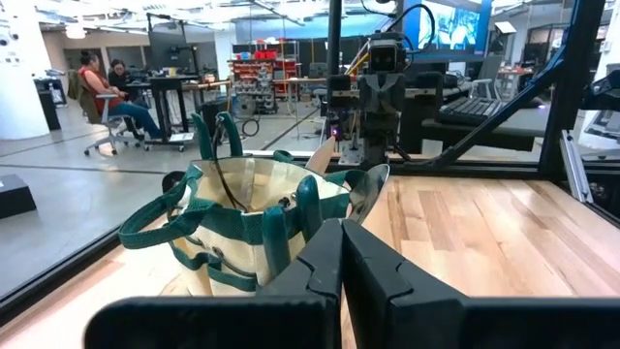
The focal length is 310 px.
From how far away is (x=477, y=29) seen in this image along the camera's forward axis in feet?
4.175

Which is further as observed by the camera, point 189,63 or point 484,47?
point 189,63

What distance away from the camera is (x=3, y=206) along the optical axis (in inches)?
98.02

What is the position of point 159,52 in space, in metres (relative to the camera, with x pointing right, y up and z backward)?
(-2.021, 1.641, -4.101)

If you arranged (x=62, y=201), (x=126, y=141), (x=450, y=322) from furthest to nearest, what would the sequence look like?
(x=126, y=141) → (x=62, y=201) → (x=450, y=322)

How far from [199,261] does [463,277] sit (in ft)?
1.004

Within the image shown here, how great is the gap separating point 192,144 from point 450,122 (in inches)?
158.45

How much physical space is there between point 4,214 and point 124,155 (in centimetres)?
162.9

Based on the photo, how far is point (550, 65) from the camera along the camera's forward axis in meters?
0.595

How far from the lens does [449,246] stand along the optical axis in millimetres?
435

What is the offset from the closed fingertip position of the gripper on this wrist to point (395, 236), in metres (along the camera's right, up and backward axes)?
(0.113, -0.068, -0.354)

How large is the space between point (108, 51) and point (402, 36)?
5.664 metres

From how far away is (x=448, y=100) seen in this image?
1086 millimetres

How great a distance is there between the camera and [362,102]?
52.7cm

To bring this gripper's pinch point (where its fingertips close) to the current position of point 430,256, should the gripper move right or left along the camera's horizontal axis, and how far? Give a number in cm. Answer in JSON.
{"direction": "right", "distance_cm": 14.6}

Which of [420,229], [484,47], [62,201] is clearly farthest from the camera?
[62,201]

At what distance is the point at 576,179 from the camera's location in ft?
1.869

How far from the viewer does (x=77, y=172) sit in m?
3.473

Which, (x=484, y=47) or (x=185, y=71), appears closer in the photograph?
(x=484, y=47)

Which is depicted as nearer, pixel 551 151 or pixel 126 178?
pixel 551 151

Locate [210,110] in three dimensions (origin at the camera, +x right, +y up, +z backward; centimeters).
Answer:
(-146.4, 96.7, -449.4)

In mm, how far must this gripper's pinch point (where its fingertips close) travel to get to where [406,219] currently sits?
430

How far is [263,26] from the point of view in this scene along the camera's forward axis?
489.1 cm

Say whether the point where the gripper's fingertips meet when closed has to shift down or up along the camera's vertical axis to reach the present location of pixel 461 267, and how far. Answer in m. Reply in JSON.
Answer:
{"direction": "down", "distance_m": 0.093}

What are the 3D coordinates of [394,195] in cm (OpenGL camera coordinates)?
(15.9, -3.5, -61.0)

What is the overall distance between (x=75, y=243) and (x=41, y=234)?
372 millimetres

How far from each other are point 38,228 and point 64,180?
3.597 ft
